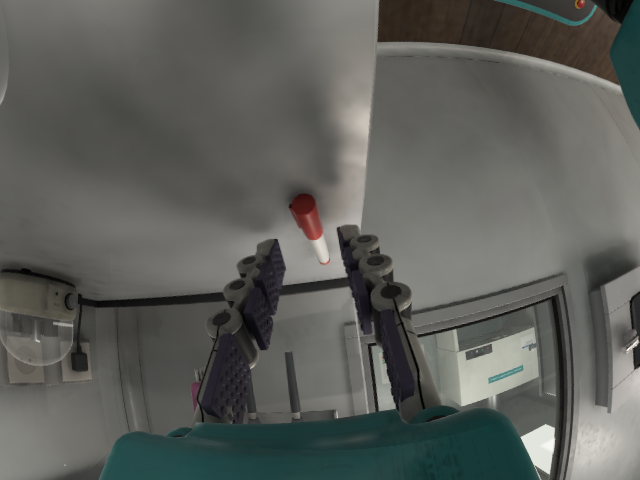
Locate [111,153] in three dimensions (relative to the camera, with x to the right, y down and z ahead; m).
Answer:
(-0.091, -0.038, 0.088)

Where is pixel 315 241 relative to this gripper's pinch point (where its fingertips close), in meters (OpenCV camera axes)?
(0.002, -0.012, 0.048)

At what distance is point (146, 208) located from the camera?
0.14 meters

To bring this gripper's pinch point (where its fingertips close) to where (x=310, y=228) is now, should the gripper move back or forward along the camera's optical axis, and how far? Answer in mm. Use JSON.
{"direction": "forward", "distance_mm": 19}

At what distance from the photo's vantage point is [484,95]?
716 millimetres

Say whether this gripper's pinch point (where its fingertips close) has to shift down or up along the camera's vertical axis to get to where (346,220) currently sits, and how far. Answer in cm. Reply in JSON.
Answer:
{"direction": "up", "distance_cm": 2.8}

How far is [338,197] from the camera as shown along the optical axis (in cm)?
16.2

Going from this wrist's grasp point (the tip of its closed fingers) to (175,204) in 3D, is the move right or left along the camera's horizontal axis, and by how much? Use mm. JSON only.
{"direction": "left", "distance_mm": 79}

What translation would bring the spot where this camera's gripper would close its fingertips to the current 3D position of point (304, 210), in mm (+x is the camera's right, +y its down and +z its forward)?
(-3, -29, -2)

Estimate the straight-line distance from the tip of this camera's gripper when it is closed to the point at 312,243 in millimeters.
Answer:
56

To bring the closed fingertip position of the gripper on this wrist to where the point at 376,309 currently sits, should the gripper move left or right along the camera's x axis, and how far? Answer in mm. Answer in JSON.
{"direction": "right", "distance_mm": 25}

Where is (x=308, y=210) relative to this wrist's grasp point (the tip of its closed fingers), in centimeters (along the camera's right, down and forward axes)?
(-0.1, -2.9, -0.2)

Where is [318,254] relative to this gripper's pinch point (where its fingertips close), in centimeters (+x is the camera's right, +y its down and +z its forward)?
(0.4, 0.0, 8.6)

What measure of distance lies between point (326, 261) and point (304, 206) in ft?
0.41

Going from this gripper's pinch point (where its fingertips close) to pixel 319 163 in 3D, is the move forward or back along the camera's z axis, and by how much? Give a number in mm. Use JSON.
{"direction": "back", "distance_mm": 24}

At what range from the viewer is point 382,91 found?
74.4cm

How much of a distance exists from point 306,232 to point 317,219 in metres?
0.02

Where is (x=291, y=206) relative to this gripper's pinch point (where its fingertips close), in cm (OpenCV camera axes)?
(-1.1, -3.2, 0.4)

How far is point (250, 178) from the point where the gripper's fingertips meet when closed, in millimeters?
56
